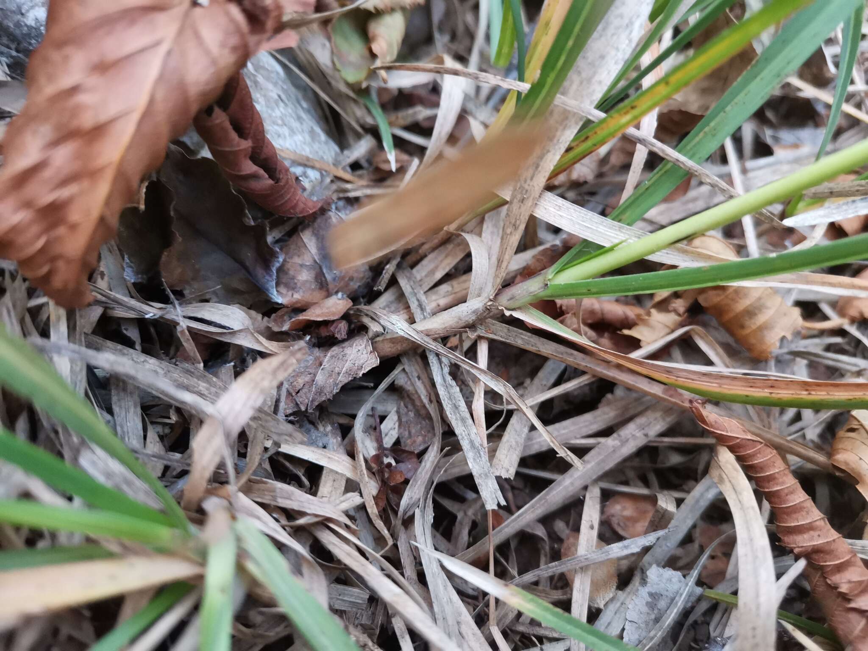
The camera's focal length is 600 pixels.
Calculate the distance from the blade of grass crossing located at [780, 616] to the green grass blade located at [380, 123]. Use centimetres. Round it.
Approximately 16 cm.
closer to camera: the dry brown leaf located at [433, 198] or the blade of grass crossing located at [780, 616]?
The dry brown leaf.
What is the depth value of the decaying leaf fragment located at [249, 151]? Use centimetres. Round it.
Approximately 12 cm.
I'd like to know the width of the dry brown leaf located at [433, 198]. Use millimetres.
Approximately 10 mm.
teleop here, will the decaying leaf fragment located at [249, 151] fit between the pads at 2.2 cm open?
Yes.
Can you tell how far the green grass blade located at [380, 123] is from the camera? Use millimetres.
Approximately 177 mm.
